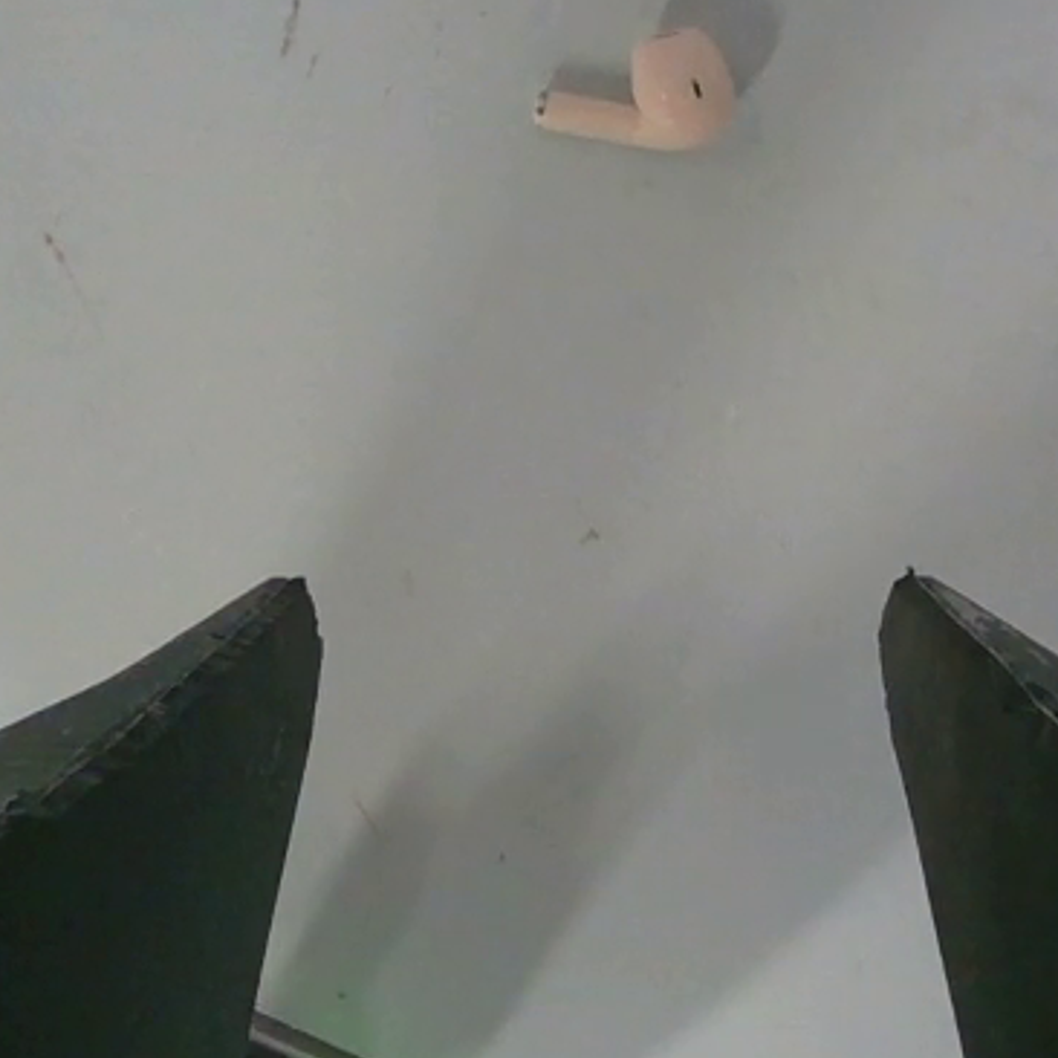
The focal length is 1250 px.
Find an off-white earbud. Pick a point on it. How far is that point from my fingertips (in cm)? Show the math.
Where the fingertips would meet: pixel (598, 600), depth ≈ 14.9 cm
Off-white earbud: pixel (680, 82), depth ≈ 19.8 cm
Forward = object depth − fingertip depth = 19.8 − 14.9 = 4.9 cm
Right of the fingertips ≈ 1.3 cm
Down from the fingertips ≈ -7.7 cm
Distance = √(forward² + right² + down²) = √(4.9² + 1.3² + (-7.7)²) = 9.2 cm
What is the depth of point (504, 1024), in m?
0.312
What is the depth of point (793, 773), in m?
0.264
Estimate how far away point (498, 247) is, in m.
0.217
